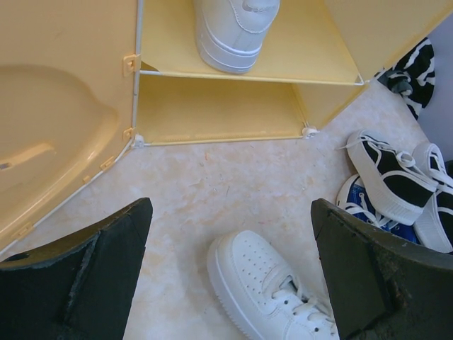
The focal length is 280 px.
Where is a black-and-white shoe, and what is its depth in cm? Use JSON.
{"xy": [400, 190], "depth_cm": 42.5}
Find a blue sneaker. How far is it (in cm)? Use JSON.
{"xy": [352, 200], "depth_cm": 48.9}
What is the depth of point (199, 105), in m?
0.50
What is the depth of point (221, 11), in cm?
28.1
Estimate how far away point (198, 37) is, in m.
0.33
